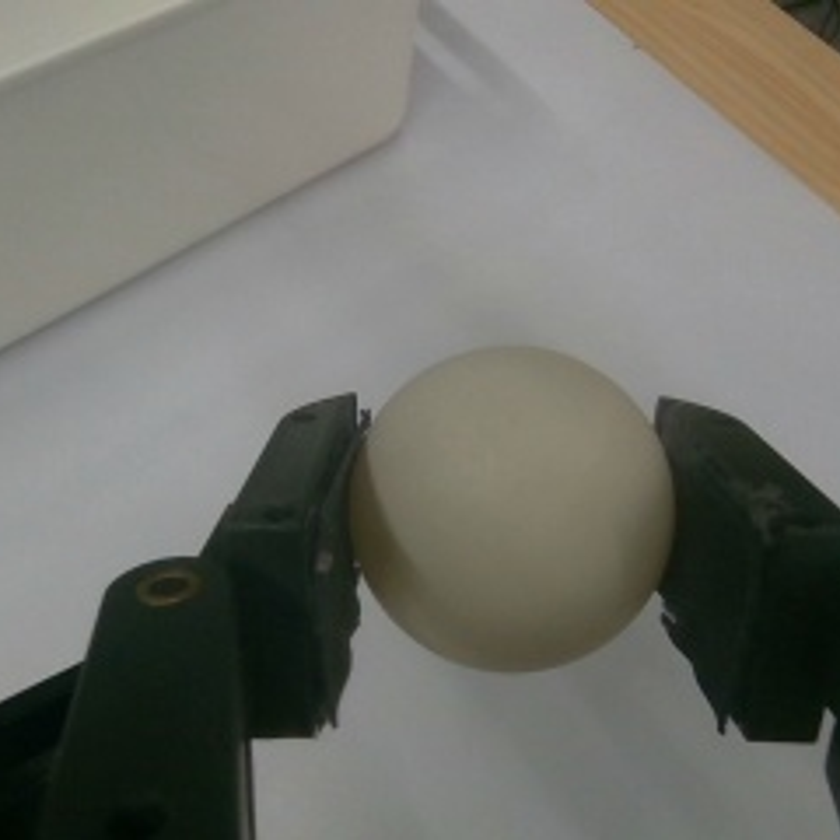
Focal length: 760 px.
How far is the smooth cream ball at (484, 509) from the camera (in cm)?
9.0
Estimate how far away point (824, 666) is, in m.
0.074
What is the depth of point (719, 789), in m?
0.206
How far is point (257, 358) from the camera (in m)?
0.252
